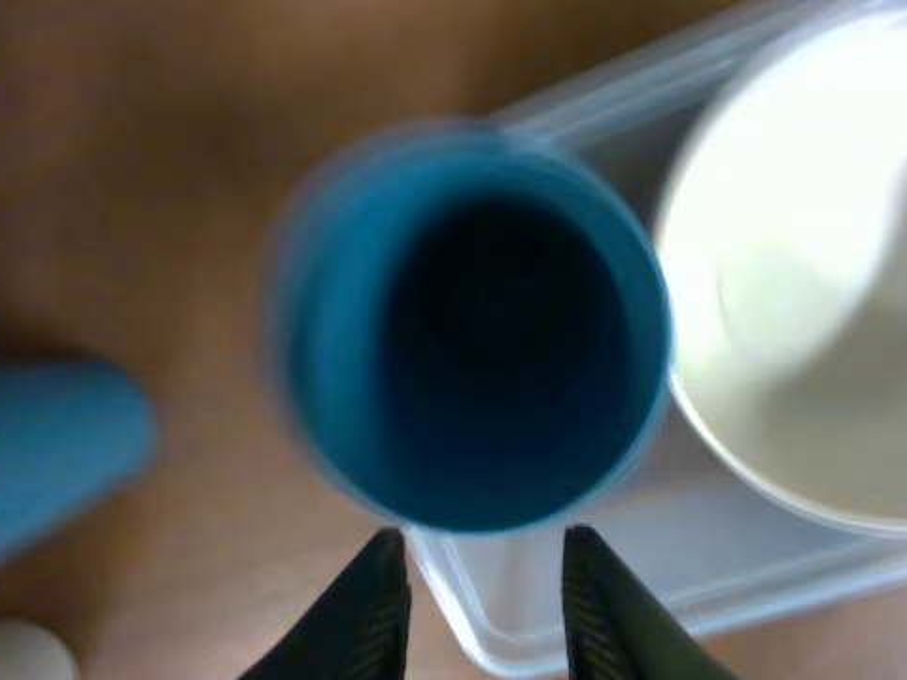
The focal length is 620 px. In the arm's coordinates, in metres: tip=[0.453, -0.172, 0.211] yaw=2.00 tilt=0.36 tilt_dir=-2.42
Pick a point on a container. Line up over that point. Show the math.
Container: at (735, 560)
Where the gripper would land: (536, 362)
Offset right in the picture ≈ 0.104 m
Offset up in the picture ≈ -0.100 m
Picture right, in the arm's axes = (cos(yaw), sin(yaw)) = (cos(2.00), sin(2.00)) = (-0.416, 0.909)
Picture up, in the arm's axes = (-sin(yaw), cos(yaw)) = (-0.909, -0.416)
Move = offset right × picture right + offset up × picture up = 0.104 × (-0.416, 0.909) + (-0.100) × (-0.909, -0.416) = (0.048, 0.136) m
Target = tip + move = (0.453, -0.172) + (0.048, 0.136) = (0.501, -0.036) m
Length of the move = √(0.048² + 0.136²) = 0.144 m
Lined up before moving (within 0.02 m)? 0.144 ≥ 0.02, so no
